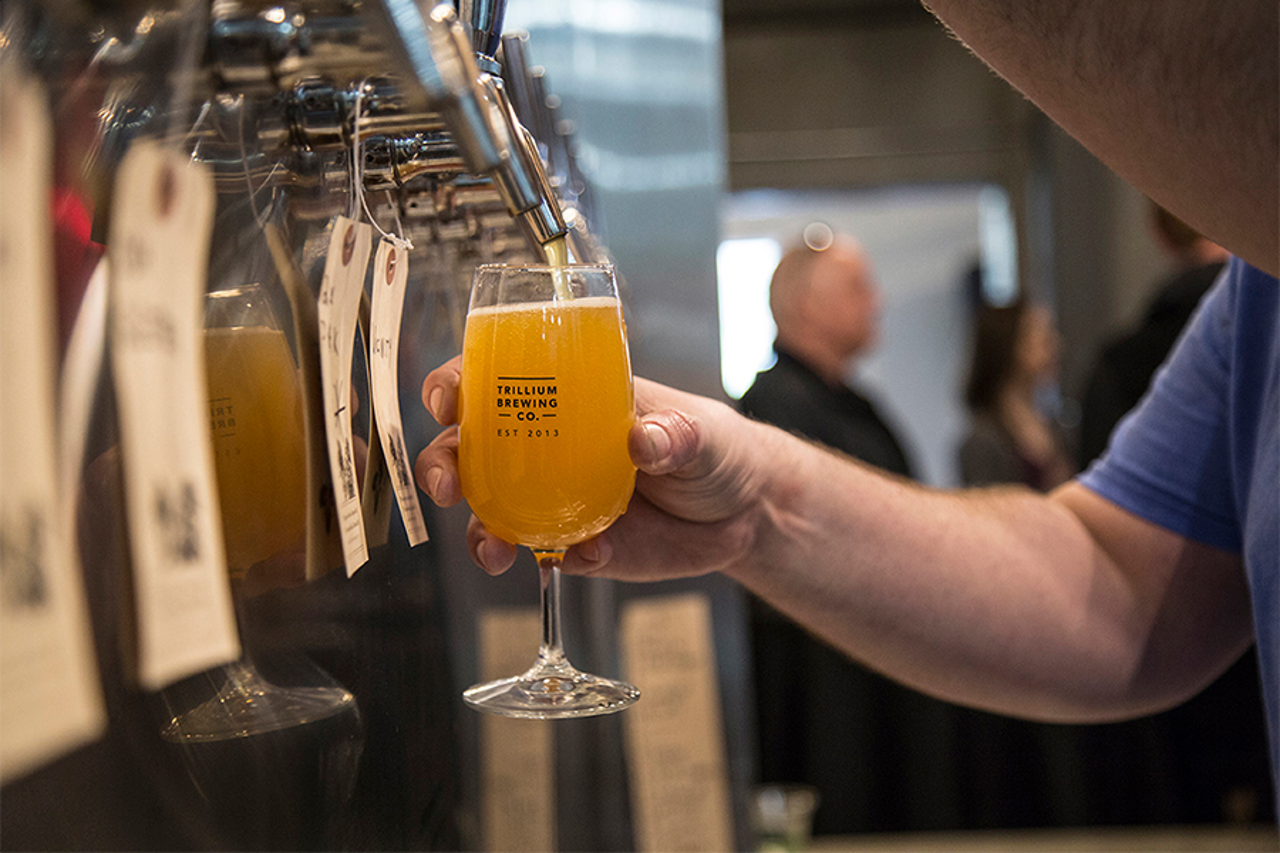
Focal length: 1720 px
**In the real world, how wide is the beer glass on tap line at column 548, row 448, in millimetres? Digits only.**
59

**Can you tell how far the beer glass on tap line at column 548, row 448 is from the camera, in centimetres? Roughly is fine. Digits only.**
60

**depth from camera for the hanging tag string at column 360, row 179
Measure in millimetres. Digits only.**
567

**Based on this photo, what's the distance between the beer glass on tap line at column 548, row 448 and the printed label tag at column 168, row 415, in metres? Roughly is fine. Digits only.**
0.20

